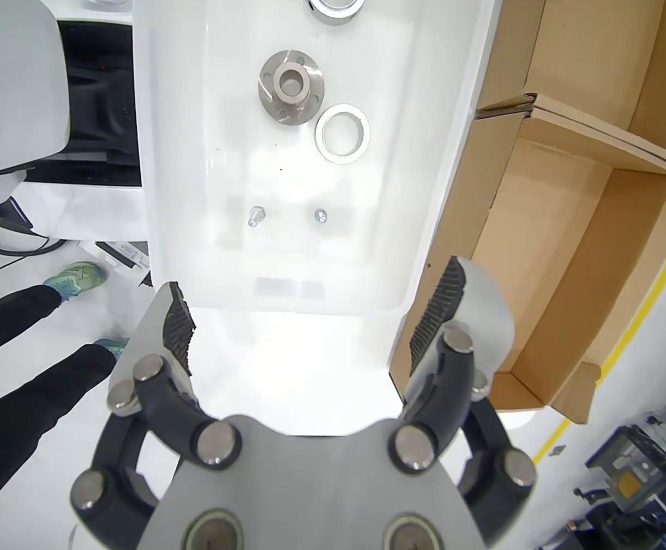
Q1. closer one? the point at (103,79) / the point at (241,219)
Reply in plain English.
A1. Closer: the point at (241,219)

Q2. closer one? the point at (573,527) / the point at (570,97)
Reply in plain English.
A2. Closer: the point at (570,97)

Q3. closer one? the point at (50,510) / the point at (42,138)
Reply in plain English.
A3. Closer: the point at (42,138)

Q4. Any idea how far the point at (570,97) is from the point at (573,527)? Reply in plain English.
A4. 458.8 cm

